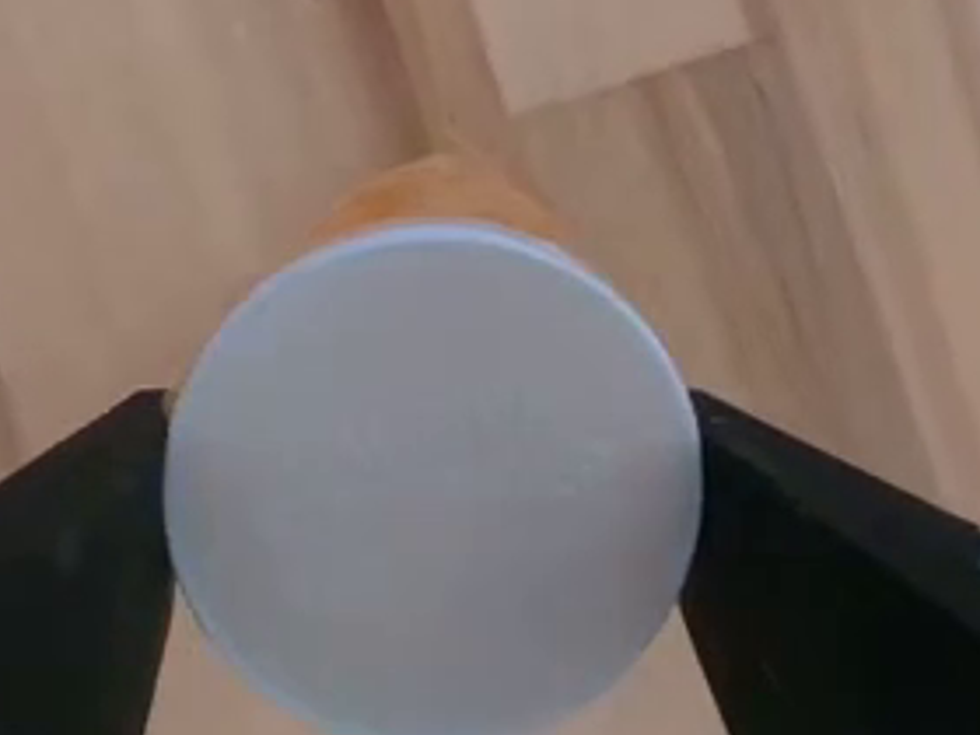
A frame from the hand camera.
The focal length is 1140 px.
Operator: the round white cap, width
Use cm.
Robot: A grasp on the round white cap requires a jaw opening of about 4.2 centimetres.
